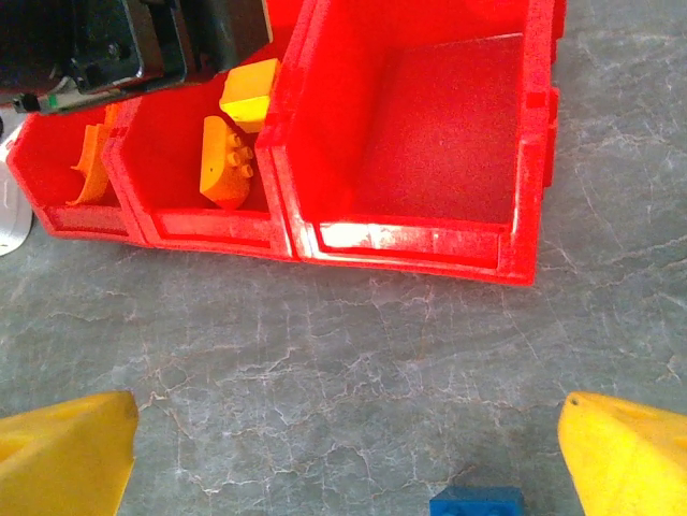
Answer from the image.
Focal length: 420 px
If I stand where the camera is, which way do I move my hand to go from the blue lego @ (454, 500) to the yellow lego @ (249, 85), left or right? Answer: left
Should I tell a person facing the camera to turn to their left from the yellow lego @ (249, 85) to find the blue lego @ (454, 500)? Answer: yes
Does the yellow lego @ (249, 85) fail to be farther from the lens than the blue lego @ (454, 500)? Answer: no
